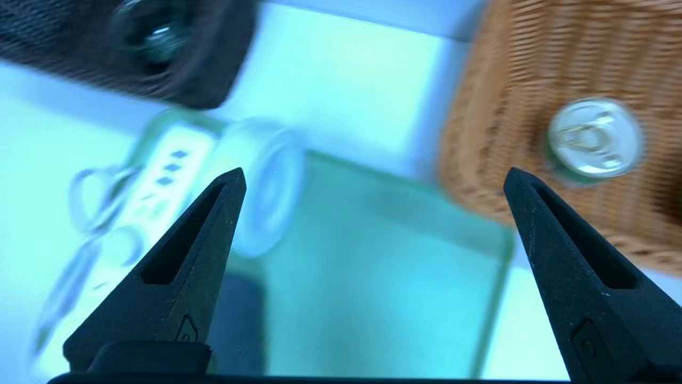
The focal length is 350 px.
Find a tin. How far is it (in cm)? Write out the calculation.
Pixel: (593, 140)
Opposite edges: (595, 97), (595, 183)
Size in the image = 183 - 97 = 86 px
Actual size ≈ 7.0 cm
Distance from the camera = focal length · actual size / size in the image = 350 · 7.0 / 86 = 28.5 cm
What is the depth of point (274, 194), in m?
0.294
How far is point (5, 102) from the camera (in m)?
0.425
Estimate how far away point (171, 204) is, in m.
0.305
